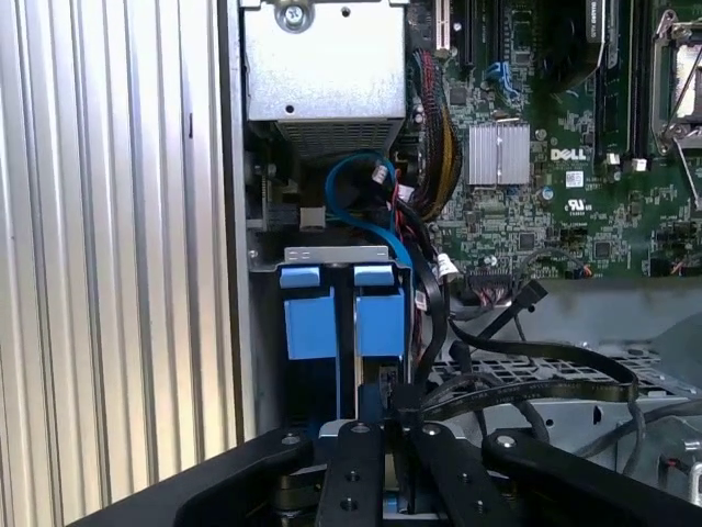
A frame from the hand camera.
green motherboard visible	yes
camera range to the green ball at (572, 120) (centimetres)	not in view
